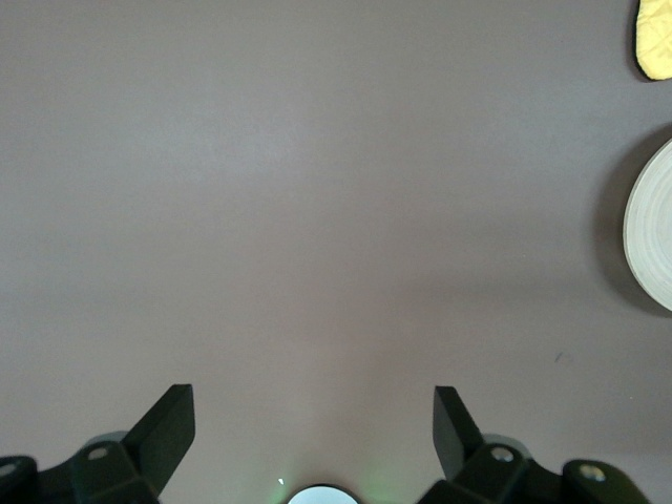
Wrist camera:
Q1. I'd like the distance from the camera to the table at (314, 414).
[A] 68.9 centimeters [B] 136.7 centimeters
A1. [A] 68.9 centimeters

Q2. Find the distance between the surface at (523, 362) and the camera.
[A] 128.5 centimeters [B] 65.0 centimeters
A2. [B] 65.0 centimeters

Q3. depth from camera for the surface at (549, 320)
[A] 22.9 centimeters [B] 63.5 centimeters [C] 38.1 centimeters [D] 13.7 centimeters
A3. [B] 63.5 centimeters

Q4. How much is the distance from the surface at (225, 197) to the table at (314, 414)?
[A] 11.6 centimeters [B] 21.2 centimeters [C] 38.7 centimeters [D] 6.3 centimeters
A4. [C] 38.7 centimeters

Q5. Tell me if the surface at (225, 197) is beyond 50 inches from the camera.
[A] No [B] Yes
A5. [A] No

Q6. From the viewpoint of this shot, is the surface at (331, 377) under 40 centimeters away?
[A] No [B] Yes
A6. [A] No

